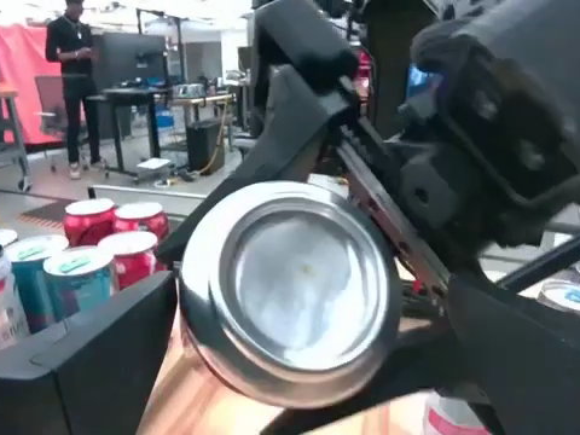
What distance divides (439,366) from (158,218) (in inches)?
15.17

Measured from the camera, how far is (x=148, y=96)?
3.970 m

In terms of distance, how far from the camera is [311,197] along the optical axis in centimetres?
12.1

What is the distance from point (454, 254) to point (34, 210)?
3.883 m

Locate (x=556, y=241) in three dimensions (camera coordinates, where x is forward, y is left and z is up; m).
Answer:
(0.719, -0.483, -0.043)

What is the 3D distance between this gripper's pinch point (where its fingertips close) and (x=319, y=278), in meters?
0.006

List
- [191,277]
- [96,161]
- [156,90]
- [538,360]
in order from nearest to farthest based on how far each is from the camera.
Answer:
[538,360]
[191,277]
[156,90]
[96,161]

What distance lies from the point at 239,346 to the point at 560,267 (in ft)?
1.701

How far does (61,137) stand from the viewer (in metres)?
4.327

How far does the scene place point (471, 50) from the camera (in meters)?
0.108

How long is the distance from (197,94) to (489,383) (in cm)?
512.8

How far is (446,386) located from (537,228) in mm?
60

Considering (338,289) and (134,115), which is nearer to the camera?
(338,289)

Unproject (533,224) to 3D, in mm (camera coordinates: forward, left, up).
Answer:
(131, -80, -2)

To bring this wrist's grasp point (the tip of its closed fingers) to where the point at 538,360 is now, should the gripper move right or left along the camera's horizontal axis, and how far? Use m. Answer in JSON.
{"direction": "right", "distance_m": 0.041}

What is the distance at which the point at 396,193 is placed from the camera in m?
0.150

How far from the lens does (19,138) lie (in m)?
3.920

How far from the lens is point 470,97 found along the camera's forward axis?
4.75 inches

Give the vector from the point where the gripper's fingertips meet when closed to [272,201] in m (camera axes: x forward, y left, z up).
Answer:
(0.008, 0.012, 0.025)

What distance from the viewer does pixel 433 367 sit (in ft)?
0.401

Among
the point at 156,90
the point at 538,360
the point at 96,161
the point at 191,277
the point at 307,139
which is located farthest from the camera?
the point at 96,161

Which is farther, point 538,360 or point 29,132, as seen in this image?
point 29,132

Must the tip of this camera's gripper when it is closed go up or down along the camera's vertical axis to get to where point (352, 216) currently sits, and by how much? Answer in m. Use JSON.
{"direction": "up", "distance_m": 0.020}

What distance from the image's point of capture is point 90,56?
145.06 inches

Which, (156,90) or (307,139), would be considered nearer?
(307,139)

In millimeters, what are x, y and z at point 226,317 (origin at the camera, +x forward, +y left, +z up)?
(97, 16, -25)

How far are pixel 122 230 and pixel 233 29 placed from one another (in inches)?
207.36
